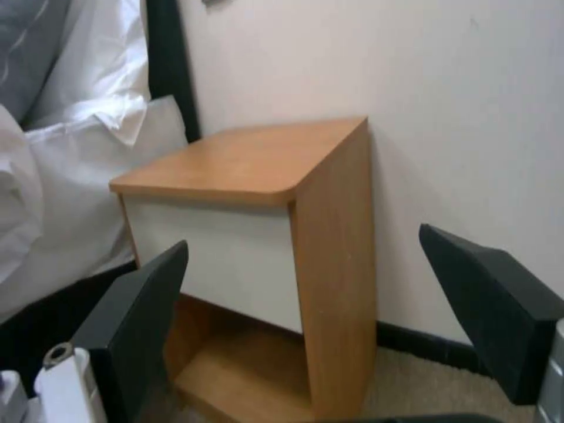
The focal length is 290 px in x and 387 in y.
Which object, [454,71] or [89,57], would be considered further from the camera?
[89,57]

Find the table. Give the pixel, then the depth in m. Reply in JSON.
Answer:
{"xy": [246, 158], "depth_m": 0.479}

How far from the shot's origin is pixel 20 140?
0.428 meters

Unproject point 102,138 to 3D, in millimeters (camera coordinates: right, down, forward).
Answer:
(-375, -114, 591)

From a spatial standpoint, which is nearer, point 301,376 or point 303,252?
point 303,252

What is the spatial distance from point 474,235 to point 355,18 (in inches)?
15.01

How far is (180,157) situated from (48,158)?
0.228 metres

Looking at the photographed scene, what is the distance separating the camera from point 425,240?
0.120m

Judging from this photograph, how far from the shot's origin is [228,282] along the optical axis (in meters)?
0.450

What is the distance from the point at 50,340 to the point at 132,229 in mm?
205

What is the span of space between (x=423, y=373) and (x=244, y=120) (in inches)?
24.79

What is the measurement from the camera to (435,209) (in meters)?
0.563

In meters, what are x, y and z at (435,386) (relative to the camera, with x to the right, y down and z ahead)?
(0.334, 0.288, 0.621)

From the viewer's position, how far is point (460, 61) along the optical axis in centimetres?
47.0

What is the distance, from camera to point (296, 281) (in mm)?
388

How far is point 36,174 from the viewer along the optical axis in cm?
43.8

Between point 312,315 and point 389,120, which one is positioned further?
point 389,120

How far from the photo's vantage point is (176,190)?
419 mm
